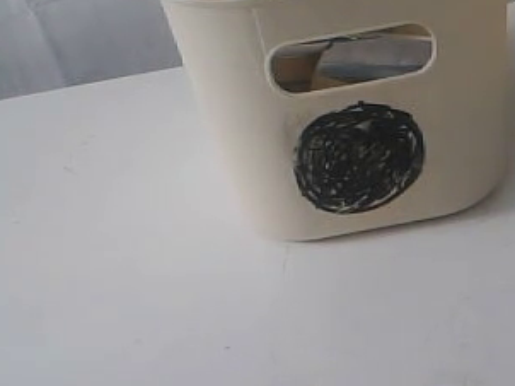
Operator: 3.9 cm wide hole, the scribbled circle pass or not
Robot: no
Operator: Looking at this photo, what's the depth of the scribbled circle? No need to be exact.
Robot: Close to 43 cm.
